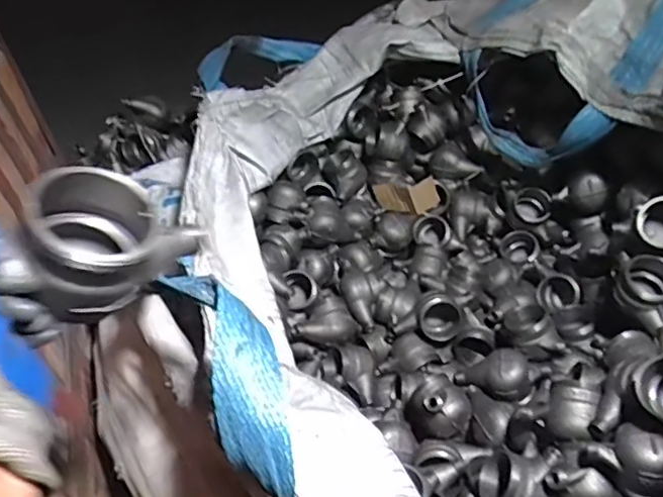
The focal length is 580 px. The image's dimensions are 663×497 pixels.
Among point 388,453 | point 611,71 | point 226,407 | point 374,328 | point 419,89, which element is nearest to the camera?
point 226,407

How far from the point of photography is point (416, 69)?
1.312m

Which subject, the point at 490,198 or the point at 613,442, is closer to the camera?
the point at 613,442

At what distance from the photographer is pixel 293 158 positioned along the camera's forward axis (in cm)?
119.8

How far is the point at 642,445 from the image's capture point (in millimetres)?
691

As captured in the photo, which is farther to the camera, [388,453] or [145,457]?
[145,457]

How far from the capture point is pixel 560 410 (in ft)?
2.632

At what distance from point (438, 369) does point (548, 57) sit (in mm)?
582

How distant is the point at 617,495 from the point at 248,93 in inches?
39.13

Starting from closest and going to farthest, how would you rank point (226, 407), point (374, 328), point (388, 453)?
point (226, 407) < point (388, 453) < point (374, 328)

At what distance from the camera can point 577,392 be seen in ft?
2.642

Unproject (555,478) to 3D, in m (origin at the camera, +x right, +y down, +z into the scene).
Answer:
(0.291, 0.299, 0.746)

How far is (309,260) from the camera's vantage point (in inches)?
48.14

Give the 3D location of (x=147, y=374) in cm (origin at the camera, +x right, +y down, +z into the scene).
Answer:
(-25.1, 17.1, 80.8)

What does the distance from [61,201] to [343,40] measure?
1.004 meters

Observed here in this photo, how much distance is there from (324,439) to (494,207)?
2.642ft

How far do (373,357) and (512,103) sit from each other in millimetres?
610

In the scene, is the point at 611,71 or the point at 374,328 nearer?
the point at 611,71

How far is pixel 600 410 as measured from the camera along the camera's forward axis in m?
0.766

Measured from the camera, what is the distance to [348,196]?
1.259 metres

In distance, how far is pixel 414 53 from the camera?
47.10 inches

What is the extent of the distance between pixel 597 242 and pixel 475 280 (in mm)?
242

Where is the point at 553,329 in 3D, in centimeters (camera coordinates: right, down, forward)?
(39.3, 14.4, 101.7)
